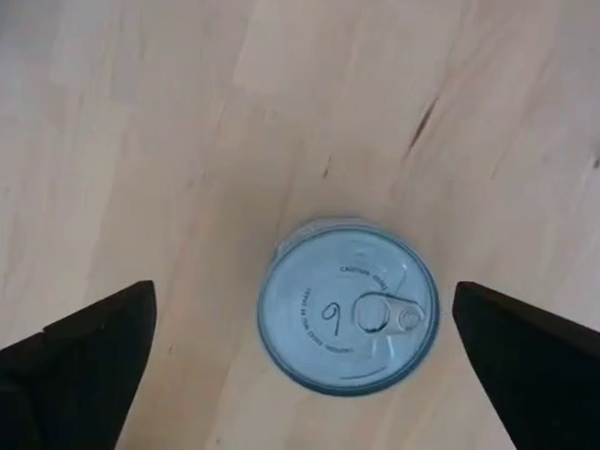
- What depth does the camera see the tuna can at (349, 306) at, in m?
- roughly 0.185 metres
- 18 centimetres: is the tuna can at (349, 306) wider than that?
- nope
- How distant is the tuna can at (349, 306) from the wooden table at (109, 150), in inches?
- roughly 5.8 inches
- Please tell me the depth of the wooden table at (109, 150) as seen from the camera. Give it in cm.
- roughly 21.5 centimetres
